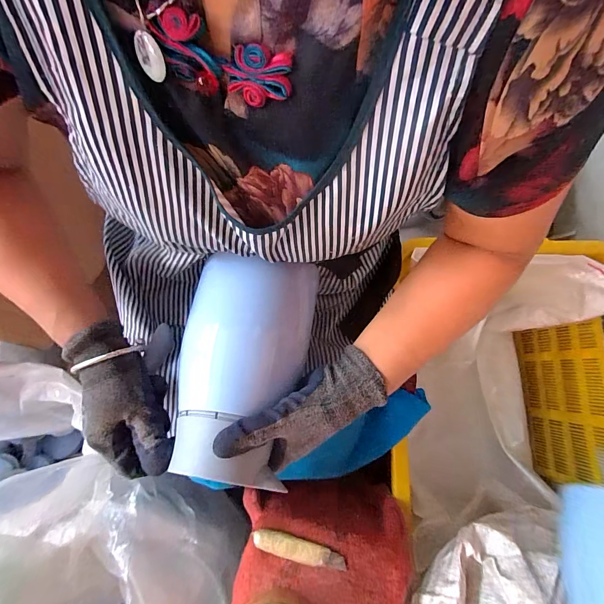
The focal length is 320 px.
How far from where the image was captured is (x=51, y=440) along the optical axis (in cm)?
73.3

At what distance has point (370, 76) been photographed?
17.0 cm

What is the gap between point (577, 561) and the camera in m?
0.375

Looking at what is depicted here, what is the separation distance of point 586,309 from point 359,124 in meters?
0.696

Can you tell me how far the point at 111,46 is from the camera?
164 millimetres

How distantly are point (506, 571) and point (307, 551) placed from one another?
244 millimetres

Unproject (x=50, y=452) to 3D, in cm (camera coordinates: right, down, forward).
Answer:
(-56.0, 33.5, 72.3)

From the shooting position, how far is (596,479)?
0.605 meters

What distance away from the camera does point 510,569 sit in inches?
15.43

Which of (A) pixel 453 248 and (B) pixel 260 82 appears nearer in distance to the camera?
(B) pixel 260 82

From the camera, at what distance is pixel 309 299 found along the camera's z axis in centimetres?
37.4

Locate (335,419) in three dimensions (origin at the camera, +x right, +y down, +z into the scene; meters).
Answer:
(0.029, 0.104, 0.286)

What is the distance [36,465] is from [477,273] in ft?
2.989

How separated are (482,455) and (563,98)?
0.763 m

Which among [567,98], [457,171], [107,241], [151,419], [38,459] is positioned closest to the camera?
[567,98]

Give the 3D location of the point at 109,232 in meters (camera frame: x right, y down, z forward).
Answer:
(-0.230, -0.083, 0.388)

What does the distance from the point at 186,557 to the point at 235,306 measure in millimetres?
403

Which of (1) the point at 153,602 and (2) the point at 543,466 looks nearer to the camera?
(1) the point at 153,602

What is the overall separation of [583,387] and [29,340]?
982 millimetres

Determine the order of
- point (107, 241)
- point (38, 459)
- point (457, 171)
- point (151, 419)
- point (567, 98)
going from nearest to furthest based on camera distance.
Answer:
1. point (567, 98)
2. point (457, 171)
3. point (151, 419)
4. point (107, 241)
5. point (38, 459)

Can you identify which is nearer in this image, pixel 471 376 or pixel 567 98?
pixel 567 98

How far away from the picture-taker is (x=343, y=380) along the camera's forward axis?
29.7 cm

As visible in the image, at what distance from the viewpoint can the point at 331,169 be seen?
0.688ft
